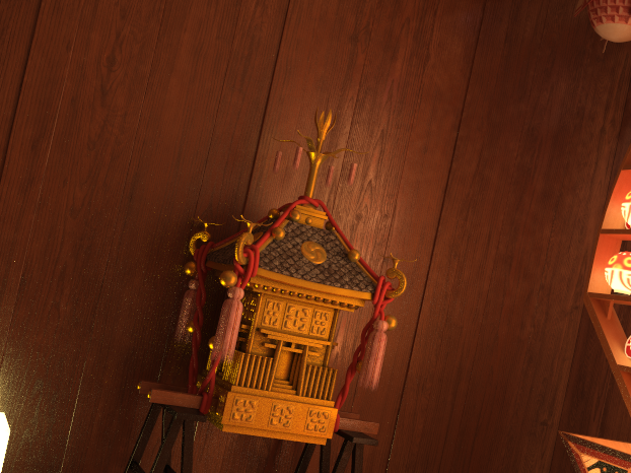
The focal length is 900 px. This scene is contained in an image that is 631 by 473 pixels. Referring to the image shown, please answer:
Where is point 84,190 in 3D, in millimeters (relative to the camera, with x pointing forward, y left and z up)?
(3145, 773, 152)

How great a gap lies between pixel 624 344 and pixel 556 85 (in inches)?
56.1

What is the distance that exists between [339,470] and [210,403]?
50 centimetres

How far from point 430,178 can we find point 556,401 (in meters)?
1.17

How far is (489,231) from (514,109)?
0.53 m

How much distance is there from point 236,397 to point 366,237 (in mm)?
976

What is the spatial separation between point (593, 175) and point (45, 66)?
230cm

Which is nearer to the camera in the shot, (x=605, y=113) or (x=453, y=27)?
(x=453, y=27)

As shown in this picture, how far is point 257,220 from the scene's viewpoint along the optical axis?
3.36m

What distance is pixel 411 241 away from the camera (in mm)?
3600

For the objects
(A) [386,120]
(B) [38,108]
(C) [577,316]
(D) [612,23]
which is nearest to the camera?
(D) [612,23]

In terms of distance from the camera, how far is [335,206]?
3.48m

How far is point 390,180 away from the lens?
3.56 metres

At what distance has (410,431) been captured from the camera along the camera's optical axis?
3.60 meters

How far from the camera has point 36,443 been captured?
10.1ft

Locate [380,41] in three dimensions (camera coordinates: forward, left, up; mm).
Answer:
(3543, -258, 759)

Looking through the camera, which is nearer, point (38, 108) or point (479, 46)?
point (38, 108)

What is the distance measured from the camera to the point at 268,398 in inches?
113

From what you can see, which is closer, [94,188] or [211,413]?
[211,413]

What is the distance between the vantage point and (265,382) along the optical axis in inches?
113

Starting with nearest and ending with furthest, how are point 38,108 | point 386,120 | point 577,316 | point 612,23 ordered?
point 612,23 → point 38,108 → point 386,120 → point 577,316

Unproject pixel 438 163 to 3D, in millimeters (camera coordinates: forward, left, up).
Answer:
(3643, -502, 295)

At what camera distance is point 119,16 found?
318cm
